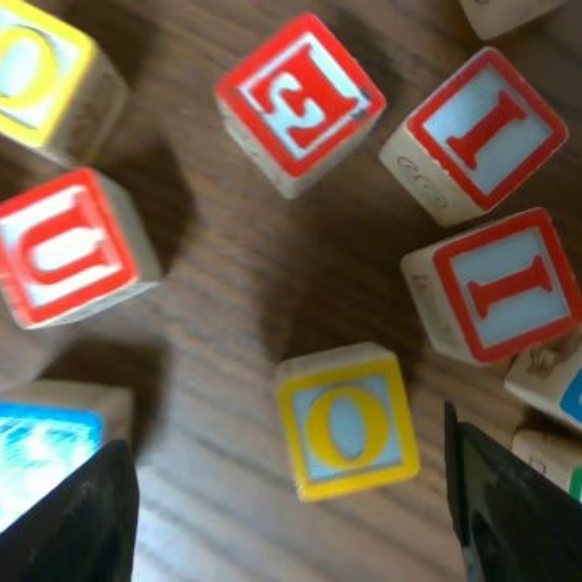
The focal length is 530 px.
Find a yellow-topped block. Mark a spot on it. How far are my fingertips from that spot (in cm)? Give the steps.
Where the fingertips would meet: at (276, 481), depth ≈ 9.5 cm
Yellow-topped block: at (345, 417), depth ≈ 12.3 cm
Ahead = object depth - fingertip depth = 12.3 - 9.5 = 2.8 cm
Right of the fingertips ≈ 1.6 cm
Down from the fingertips ≈ -0.5 cm
Straight-line distance = √(ahead² + right² + down²) = √(2.8² + 1.6² + (-0.5)²) = 3.3 cm
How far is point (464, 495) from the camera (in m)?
0.09
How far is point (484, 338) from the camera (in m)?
0.12
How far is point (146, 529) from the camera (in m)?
0.15
